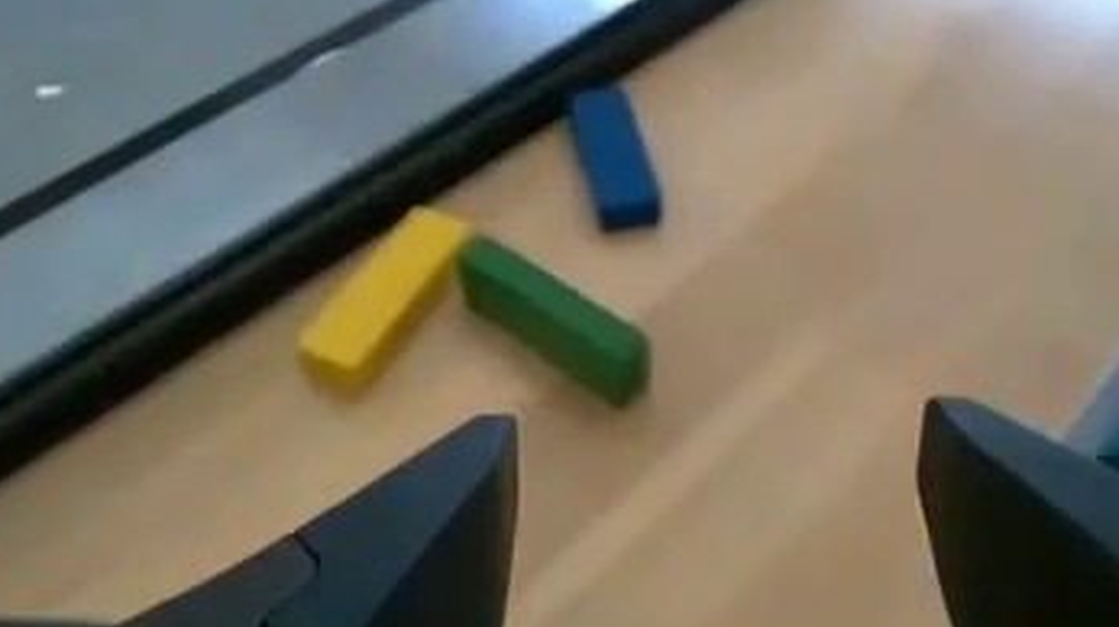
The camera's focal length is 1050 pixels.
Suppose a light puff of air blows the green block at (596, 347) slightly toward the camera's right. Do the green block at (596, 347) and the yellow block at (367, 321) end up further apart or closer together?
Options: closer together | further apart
further apart
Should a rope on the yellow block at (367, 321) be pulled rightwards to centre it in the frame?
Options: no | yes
yes
